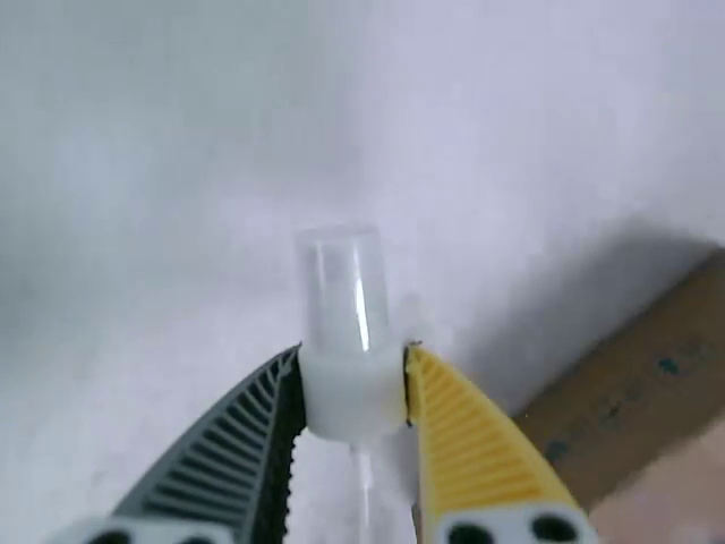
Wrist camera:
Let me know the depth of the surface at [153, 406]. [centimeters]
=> about 17.2 centimeters
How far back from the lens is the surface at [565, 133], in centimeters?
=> about 16.6 centimeters
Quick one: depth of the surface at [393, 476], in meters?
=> about 0.190 meters
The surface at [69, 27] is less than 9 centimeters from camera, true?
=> no
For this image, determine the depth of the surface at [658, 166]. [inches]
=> about 6.7 inches
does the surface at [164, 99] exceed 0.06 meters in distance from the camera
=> yes
